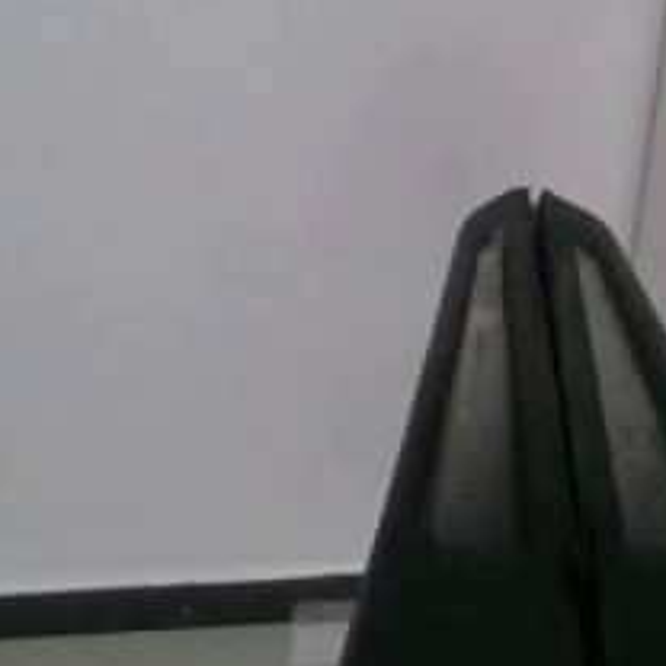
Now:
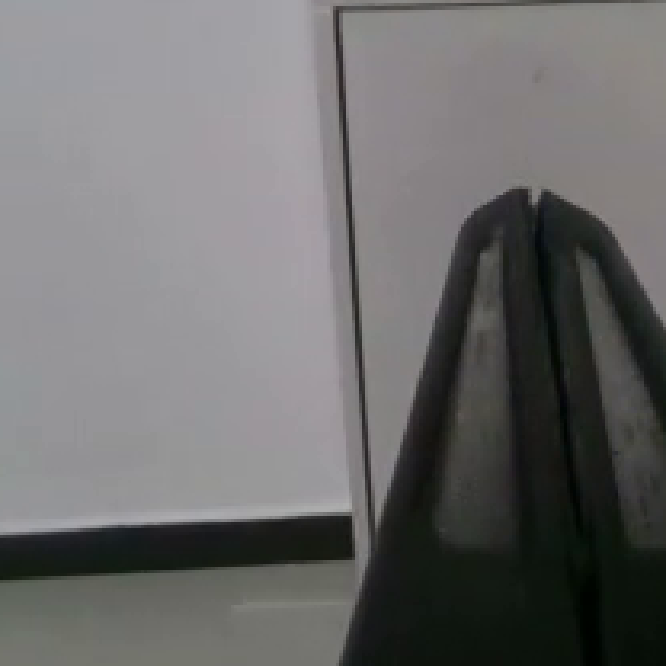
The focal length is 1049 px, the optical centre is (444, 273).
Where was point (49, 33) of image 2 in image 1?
[361, 85]
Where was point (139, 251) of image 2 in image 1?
[411, 303]
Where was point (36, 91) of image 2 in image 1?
[337, 143]
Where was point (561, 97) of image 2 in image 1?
out of view
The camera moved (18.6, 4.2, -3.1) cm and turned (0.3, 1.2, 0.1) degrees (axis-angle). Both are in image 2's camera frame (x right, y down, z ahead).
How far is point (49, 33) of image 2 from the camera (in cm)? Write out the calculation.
Match in image 1: (361, 85)
Lens distortion: small
Corrected for the turn = (361, 85) rotated by (-0.3, -1.2, -0.1) degrees = (339, 90)
Shift in x = 339 - 49 = 290 px
Pixels from centre = 339 - 444 = -105 px
Depth = (focal length * move right - pixels from centre * move ahead) / shift = (1049 * 18.6 - (-105) * (-3.1)) / 290 = (19511.4 - 325.5) / 290 = 19185.9 / 290 = 66.2 cm
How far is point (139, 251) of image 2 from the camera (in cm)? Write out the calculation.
Match in image 1: (411, 303)
Lens distortion: small
Corrected for the turn = (411, 303) rotated by (-0.3, -1.2, -0.1) degrees = (389, 309)
Shift in x = 389 - 139 = 250 px
Pixels from centre = 389 - 444 = -55 px
Depth = (focal length * move right - pixels from centre * move ahead) / shift = (1049 * 18.6 - (-55) * (-3.1)) / 250 = (19511.4 - 170.5) / 250 = 19340.9 / 250 = 77.4 cm
